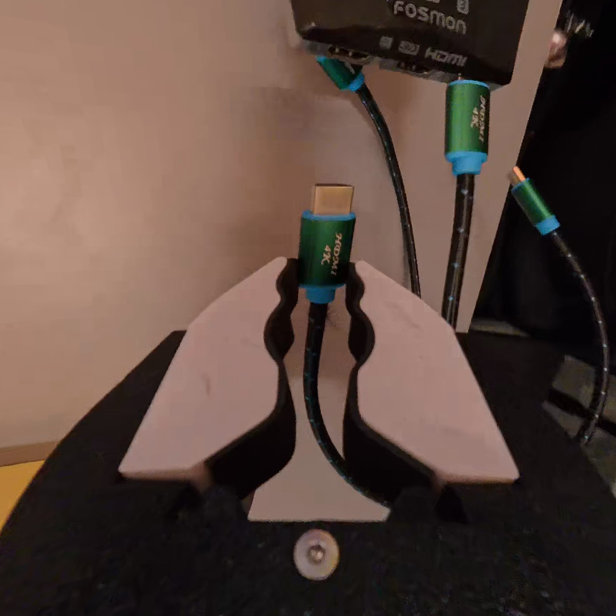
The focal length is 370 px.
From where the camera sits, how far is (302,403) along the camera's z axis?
1.091ft

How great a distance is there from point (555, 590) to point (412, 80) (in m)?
0.303

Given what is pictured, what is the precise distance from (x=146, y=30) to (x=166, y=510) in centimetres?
24.9

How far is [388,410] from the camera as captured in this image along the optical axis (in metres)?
0.073

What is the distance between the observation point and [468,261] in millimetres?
341

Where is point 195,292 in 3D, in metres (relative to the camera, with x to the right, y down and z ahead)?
(-0.079, -0.011, 0.267)

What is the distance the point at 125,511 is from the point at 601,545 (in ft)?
0.231

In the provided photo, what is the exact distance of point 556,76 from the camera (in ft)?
1.187

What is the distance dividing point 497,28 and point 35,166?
237 millimetres

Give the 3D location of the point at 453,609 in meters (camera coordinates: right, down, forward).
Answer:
(0.017, 0.036, 0.045)

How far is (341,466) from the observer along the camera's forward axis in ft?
0.531

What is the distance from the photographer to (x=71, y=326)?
0.248m

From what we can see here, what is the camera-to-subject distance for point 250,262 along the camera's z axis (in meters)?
0.273

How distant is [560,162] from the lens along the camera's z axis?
0.349 m

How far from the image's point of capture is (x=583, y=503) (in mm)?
58

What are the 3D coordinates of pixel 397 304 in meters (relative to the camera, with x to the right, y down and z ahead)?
(0.025, -0.001, 0.103)
